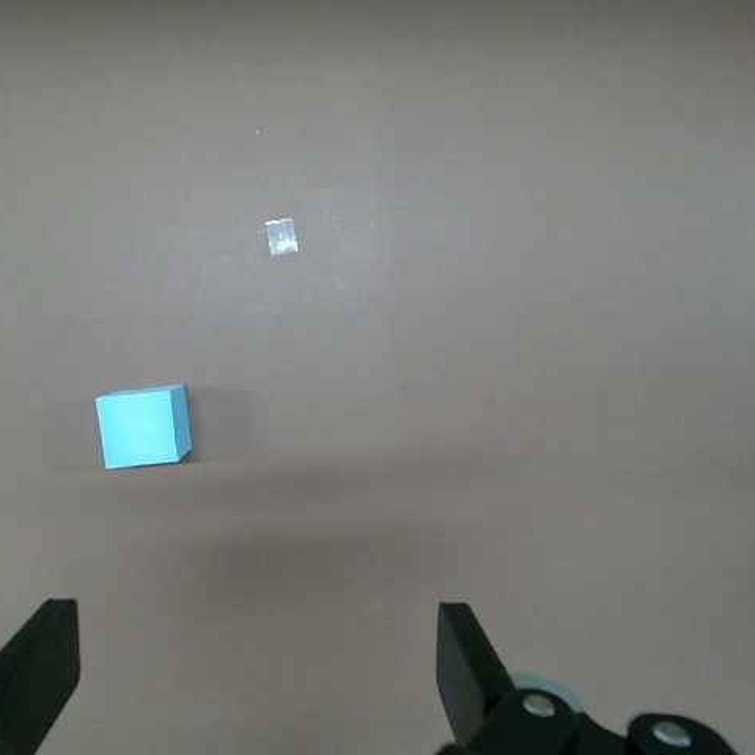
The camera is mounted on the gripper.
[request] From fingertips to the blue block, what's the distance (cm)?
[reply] 35.2 centimetres
